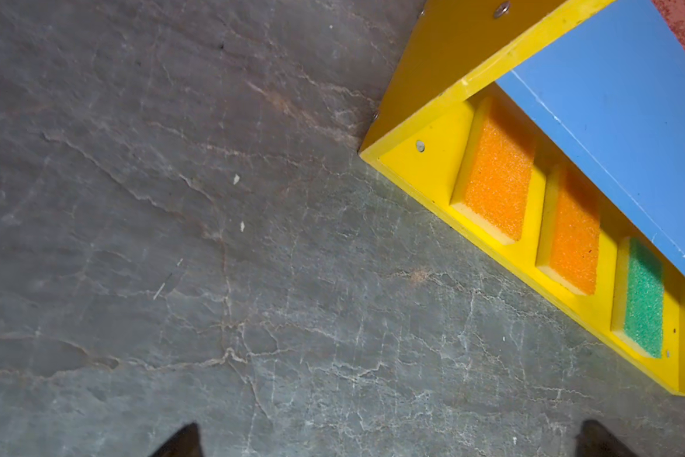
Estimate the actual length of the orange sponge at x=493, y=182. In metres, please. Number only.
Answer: 0.12
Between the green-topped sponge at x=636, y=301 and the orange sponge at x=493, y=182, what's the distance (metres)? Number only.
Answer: 0.24
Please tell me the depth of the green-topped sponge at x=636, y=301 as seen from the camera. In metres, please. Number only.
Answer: 0.44
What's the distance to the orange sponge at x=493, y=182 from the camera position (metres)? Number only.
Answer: 0.35
